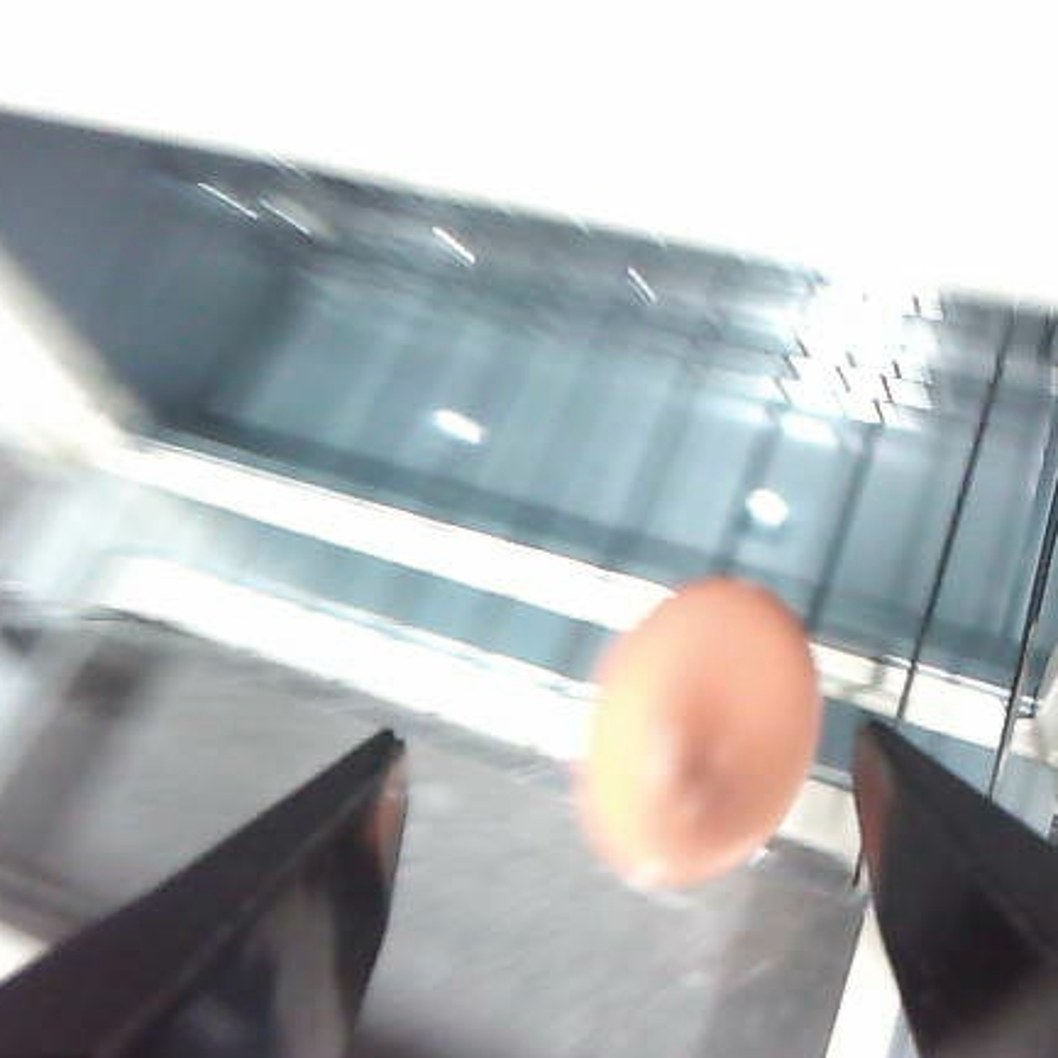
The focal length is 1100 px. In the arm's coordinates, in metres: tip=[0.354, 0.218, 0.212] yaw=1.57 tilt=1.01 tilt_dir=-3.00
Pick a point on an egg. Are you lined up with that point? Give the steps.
Egg: pixel (702, 736)
Where the gripper would land, going straight down: (781, 1053)
Gap right in the picture ≈ -0.003 m
Gap up in the picture ≈ 0.040 m
Picture right, in the arm's axes = (cos(yaw), sin(yaw)) = (cos(1.57), sin(1.57)) = (0.001, 1.000)
Picture up, in the arm's axes = (-sin(yaw), cos(yaw)) = (-1.000, 0.001)
Move = gap right × picture right + gap up × picture up = -0.003 × (0.001, 1.000) + 0.040 × (-1.000, 0.001) = (-0.040, -0.003) m
Target = tip + move = (0.354, 0.218) + (-0.040, -0.003) = (0.314, 0.215) m
Distance to move = √((-0.040)² + (-0.003)²) = 0.040 m
Lined up (within 0.02 m)? 0.040 ≥ 0.02, so no
